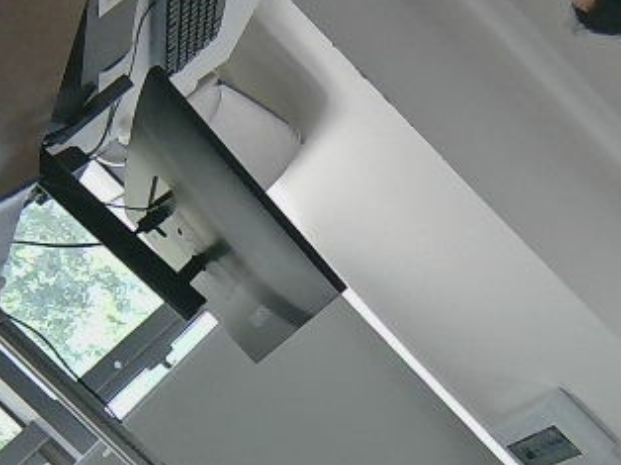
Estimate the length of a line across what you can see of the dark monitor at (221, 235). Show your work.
True size ≈ 31.7 cm
Endpoints: (131, 129), (299, 327)
Size in pixels = √((299 - 131)² + (327 - 129)²) = 260 px
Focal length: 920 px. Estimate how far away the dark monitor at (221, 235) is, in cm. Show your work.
Depth = focal length × true size / size in pixels = 920 × 31.7 / 260 = 112.2 cm
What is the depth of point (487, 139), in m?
2.385
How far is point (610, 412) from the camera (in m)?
2.592
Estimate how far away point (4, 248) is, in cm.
118.2
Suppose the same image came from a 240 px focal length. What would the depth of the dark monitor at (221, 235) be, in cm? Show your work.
Depth = focal length × true size / size in pixels = 240 × 31.7 / 260 = 29.3 cm
